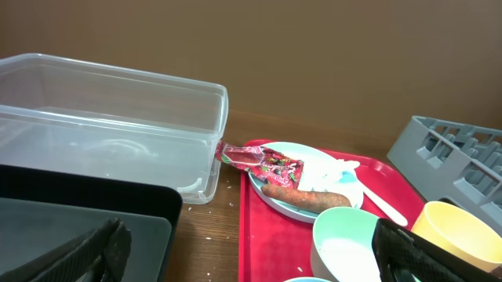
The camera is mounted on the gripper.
- Quick sanity check: is the pale green bowl seen at (342,222) closer than 11cm to the end effector tips?
- no
- What is the remaining forward travel for the fingers to reach the yellow cup? Answer in a sentence.
- Along the tool axis, the yellow cup sits beyond the tool tip by 14.6cm.
- How much farther forward along the gripper's pointing direction is the red foil wrapper than the fingertips? Answer in a sentence.
- Counting only the direction the gripper points, the red foil wrapper is ahead of the jaw tips by 24.8cm.
- Would lining up on the yellow cup mean heading right?
- yes
- Find the left/right offset of the red foil wrapper relative to the tips of the gripper. Answer in a sentence.
- The left/right displacement of the red foil wrapper relative to the tool tip is 3.8cm to the right.
